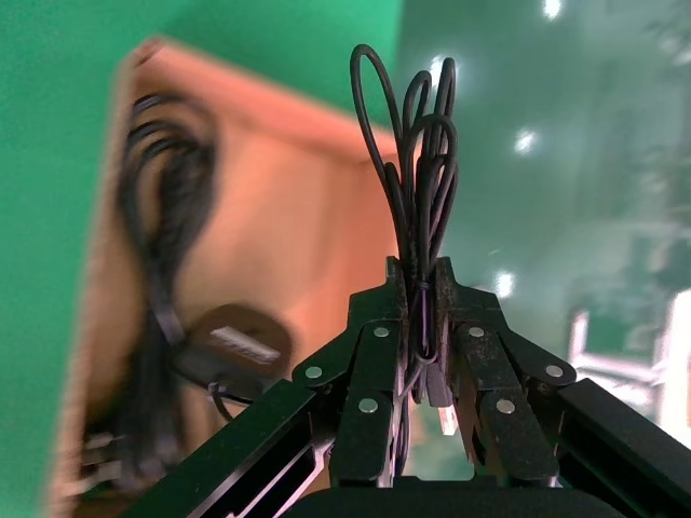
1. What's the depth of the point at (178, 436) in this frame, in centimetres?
28.1
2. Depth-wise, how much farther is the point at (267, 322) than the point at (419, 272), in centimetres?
16.2
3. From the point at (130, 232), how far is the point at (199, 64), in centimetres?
9.9
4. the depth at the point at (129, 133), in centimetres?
27.1
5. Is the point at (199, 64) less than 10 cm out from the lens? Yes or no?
no
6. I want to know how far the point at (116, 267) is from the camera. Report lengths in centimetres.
27.1
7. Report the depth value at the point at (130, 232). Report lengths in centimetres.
27.1
